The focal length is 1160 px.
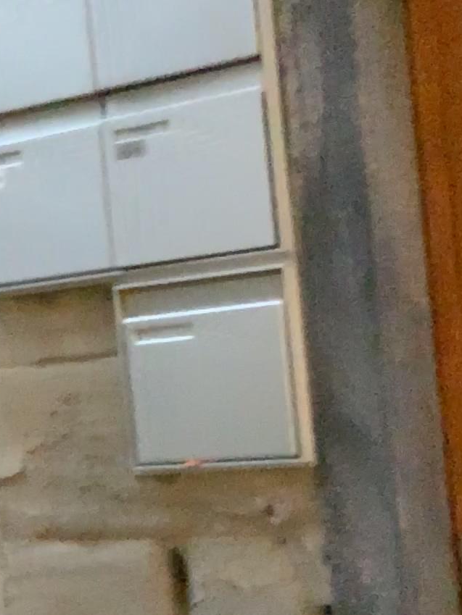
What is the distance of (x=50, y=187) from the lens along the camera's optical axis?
2.07 meters

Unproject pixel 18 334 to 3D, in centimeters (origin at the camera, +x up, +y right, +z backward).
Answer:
(-5, -39, -213)

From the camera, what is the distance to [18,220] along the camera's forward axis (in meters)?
2.10

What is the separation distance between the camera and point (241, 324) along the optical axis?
6.22 ft

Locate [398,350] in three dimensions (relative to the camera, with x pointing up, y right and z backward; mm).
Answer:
(-69, 265, -1848)

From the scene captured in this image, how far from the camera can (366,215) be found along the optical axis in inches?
72.0

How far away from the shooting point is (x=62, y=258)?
6.64ft

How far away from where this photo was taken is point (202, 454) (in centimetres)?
191

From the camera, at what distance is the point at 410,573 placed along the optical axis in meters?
1.83

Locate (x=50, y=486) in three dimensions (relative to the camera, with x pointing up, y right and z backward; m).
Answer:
(-0.33, -0.33, -2.09)

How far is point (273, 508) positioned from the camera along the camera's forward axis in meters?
1.91

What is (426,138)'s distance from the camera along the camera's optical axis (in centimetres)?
202

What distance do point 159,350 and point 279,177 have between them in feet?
1.16
